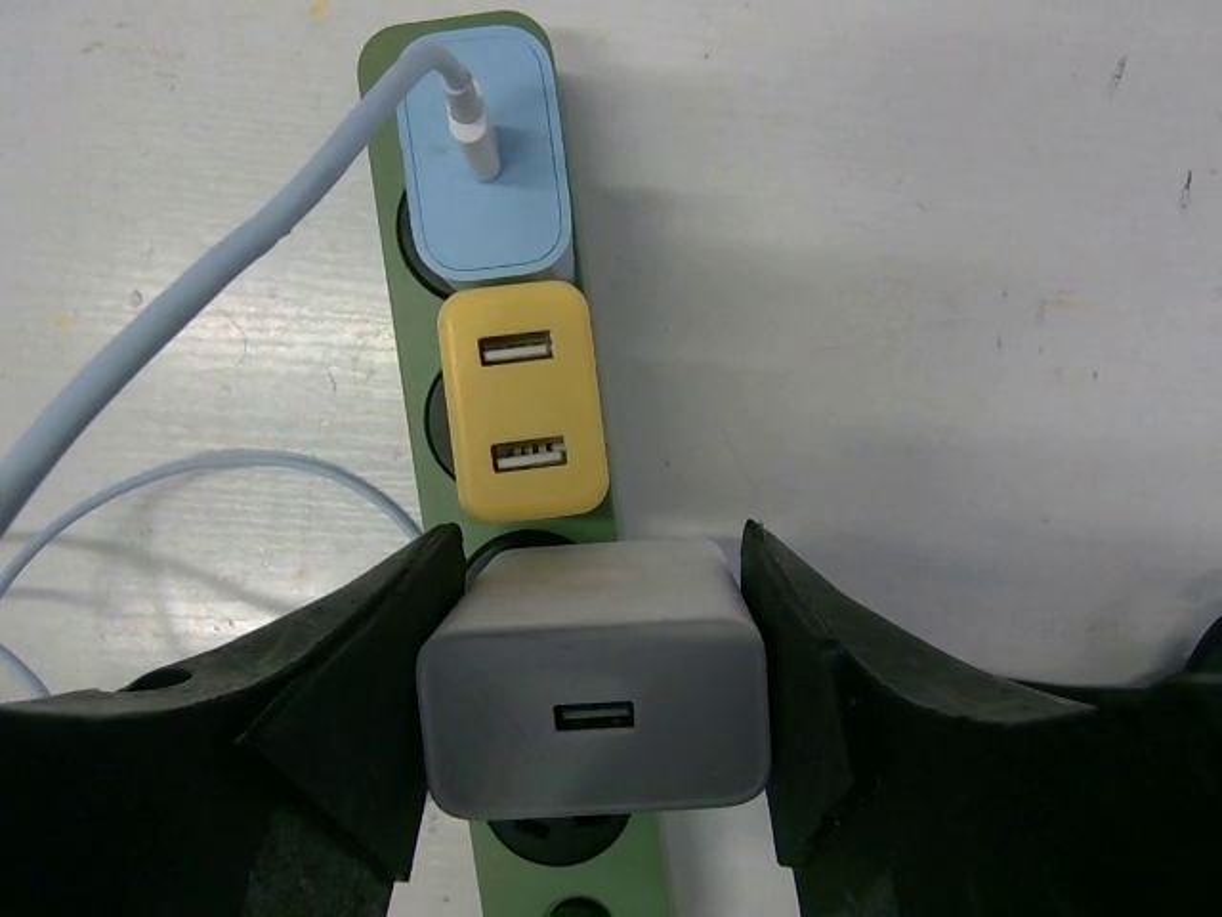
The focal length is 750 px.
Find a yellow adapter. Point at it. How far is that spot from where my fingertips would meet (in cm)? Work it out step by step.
Where the fingertips would meet: at (598, 547), depth ≈ 14.9 cm
Yellow adapter: at (520, 377), depth ≈ 12.4 cm
Ahead = object depth - fingertip depth = 12.4 - 14.9 = -2.5 cm
Right of the fingertips ≈ -1.2 cm
Down from the fingertips ≈ -3.1 cm
Total distance = √(ahead² + right² + down²) = √((-2.5)² + (-1.2)² + (-3.1)²) = 4.2 cm
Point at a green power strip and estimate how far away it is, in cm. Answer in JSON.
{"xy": [625, 879], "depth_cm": 18.0}
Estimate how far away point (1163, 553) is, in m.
0.206
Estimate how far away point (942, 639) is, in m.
0.206
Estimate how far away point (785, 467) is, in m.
0.204
